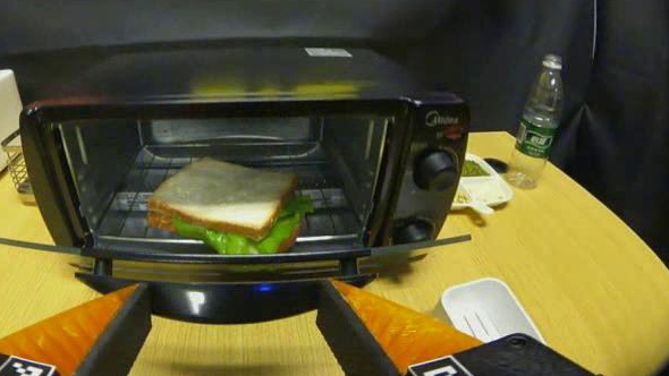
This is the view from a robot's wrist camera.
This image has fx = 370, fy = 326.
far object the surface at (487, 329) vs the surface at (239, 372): the surface at (487, 329)
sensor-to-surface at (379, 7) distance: 0.577 meters
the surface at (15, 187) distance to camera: 0.354 meters
